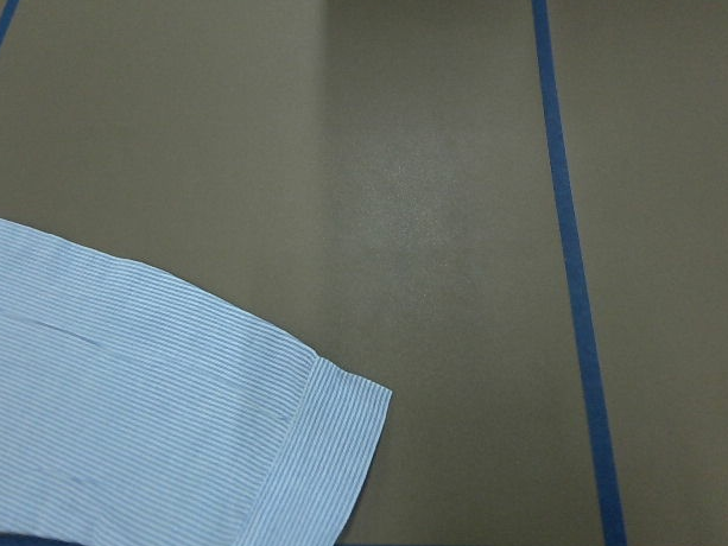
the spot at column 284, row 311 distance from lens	30.6 cm.
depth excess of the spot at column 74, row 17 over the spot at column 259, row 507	15.3 cm.
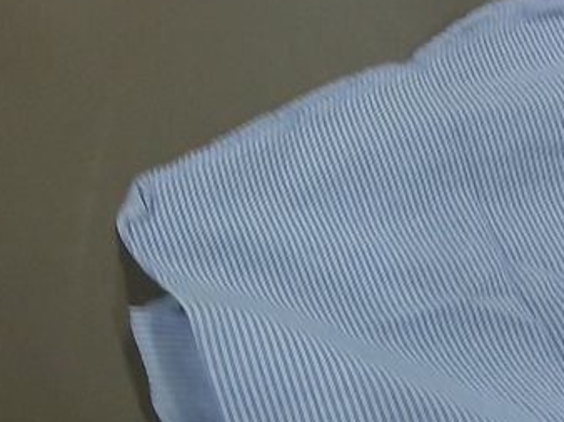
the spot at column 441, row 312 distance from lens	27.3 cm.
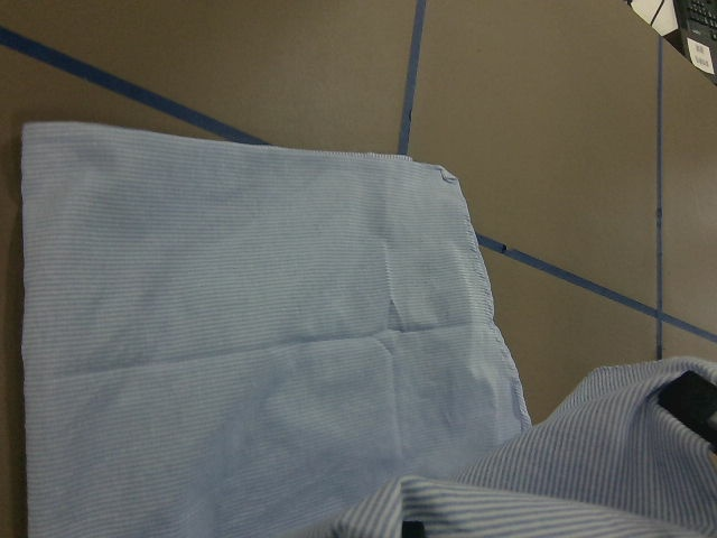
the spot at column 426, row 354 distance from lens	38.0 cm.
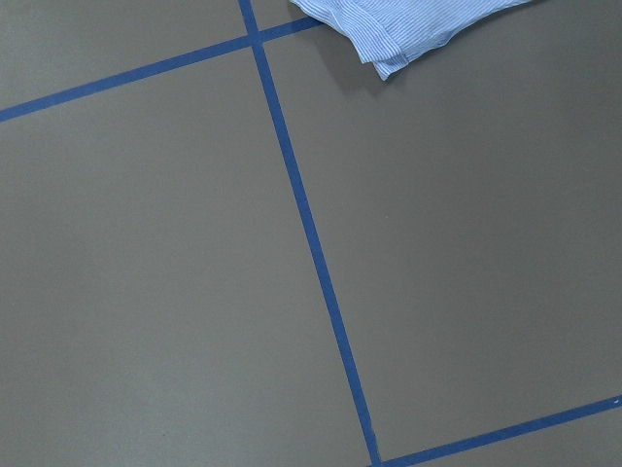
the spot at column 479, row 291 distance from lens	40.3 cm.
